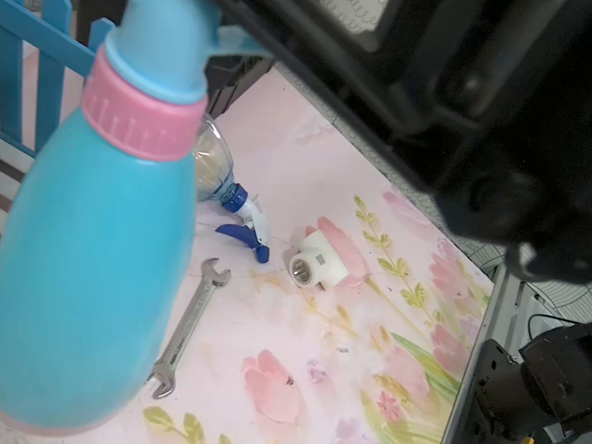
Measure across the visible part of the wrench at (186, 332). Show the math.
Actual span ≈ 13.4 cm
Edges: (155, 398), (215, 271)
Apparent span = √((215 − 155)² + (398 − 271)²) = 140 px
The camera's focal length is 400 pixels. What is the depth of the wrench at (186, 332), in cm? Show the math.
Depth = focal length × actual span ÷ apparent span = 400 × 13.4 ÷ 140 = 38.3 cm
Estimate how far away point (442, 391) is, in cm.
46.9
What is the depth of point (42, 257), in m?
0.117
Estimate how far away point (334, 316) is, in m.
0.463
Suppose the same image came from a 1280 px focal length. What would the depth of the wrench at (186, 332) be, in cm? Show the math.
Depth = focal length × actual span ÷ apparent span = 1280 × 13.4 ÷ 140 = 122.5 cm
